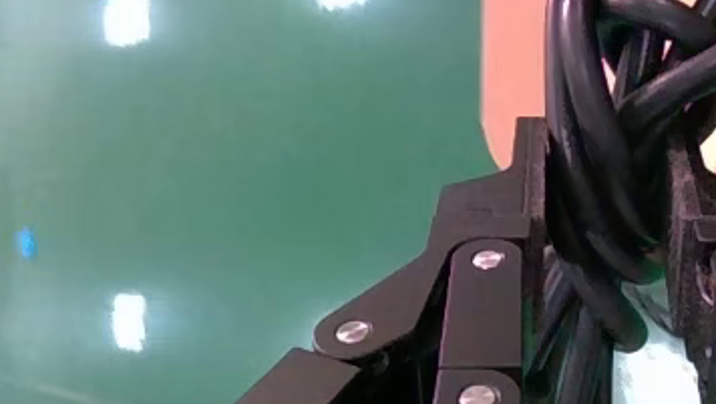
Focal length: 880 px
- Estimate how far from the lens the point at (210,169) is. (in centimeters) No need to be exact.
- Approximately 81 centimeters.
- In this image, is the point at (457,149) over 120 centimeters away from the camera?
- No.
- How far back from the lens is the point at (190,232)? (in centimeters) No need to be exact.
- Its depth is about 84 centimeters.
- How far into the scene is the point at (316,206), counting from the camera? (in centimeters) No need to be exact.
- It's about 72 centimeters away.
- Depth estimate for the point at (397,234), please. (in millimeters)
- It's roughly 665 millimeters from the lens.
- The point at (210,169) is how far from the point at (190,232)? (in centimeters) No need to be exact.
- About 6 centimeters.
